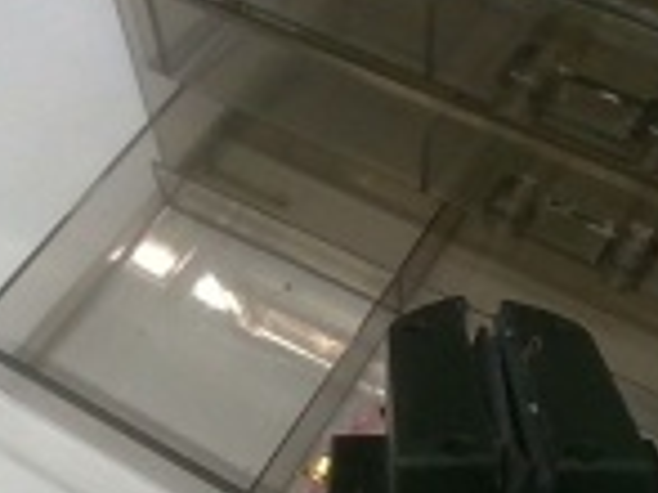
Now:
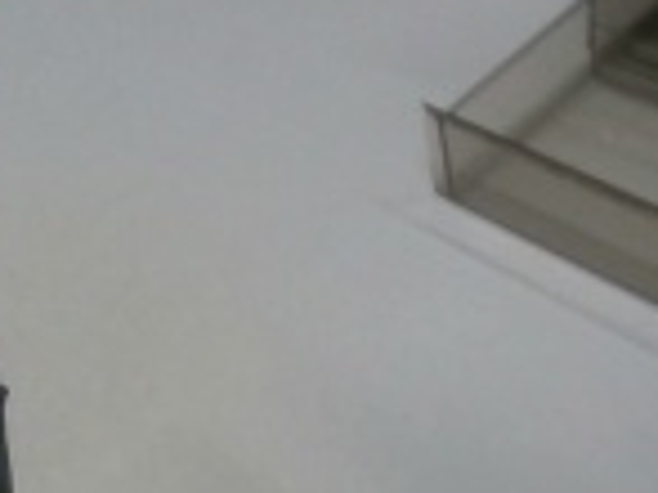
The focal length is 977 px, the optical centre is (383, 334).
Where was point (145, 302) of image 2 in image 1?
out of view
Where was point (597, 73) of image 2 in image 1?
[170, 201]
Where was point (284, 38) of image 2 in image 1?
out of view
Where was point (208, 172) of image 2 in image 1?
out of view
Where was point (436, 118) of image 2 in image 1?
out of view
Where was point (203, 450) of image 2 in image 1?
out of view
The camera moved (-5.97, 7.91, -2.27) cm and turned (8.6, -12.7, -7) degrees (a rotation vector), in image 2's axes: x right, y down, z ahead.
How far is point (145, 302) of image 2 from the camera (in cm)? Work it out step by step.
Same point in image 1: out of view, so can't triangulate
Estimated depth ≈ 26.0 cm
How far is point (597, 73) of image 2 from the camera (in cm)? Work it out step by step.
Same point in image 1: (170, 201)
Lens distortion: small
Corrected for the turn = (170, 201) rotated by (-8.6, 12.7, 7) degrees = (399, 339)
Shift in y = 339 − 73 = 266 px
Pixels from centre = 339 − 334 = 5 px
Depth = (focal length × move down − pixels from centre × move ahead) / shift = (977 × 7.91 − 5 × (-2.27)) / 266 = (7728.07 − (-11.35)) / 266 = 7739.42 / 266 = 29.1 cm
